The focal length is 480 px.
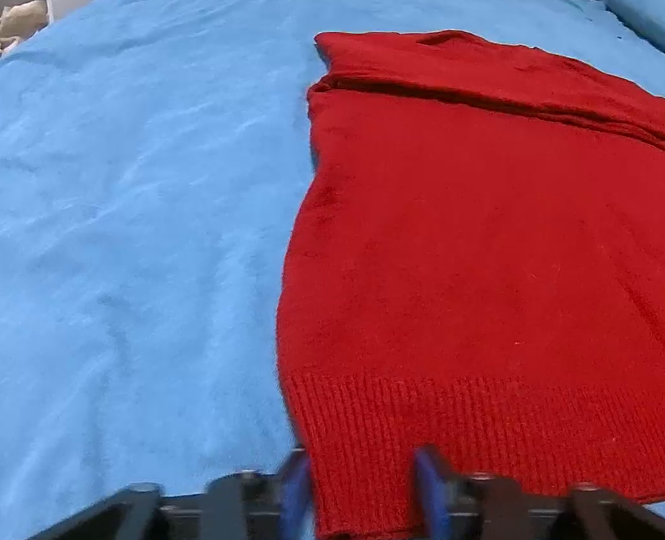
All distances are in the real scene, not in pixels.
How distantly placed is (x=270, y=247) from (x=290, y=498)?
13.6 cm

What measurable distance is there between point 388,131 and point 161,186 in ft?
0.49

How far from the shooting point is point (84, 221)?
0.23 meters

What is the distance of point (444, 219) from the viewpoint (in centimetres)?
23.9

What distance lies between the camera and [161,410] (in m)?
0.15

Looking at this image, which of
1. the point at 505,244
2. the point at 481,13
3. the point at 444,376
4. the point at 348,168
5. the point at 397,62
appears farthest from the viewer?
the point at 481,13

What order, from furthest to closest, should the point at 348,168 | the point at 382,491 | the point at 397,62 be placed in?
the point at 397,62, the point at 348,168, the point at 382,491

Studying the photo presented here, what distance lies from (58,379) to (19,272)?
7.8cm

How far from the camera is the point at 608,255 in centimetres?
22.9

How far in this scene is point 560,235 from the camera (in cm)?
23.7

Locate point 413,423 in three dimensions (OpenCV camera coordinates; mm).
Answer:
(27, 51, 151)

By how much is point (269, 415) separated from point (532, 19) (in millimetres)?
850

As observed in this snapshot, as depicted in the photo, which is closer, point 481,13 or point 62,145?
point 62,145

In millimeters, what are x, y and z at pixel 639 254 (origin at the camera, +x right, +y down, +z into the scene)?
(176, -16, 233)

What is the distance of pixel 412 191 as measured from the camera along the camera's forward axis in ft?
0.84

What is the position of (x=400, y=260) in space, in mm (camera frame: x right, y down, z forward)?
(30, -4, 213)

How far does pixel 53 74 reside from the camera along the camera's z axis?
0.39 meters

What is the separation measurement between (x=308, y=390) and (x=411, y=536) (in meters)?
0.06

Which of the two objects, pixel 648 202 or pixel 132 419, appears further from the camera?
pixel 648 202

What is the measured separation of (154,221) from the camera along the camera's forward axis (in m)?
0.23

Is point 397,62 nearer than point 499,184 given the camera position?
No

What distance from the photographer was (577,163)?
0.30 metres

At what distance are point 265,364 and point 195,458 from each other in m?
0.04
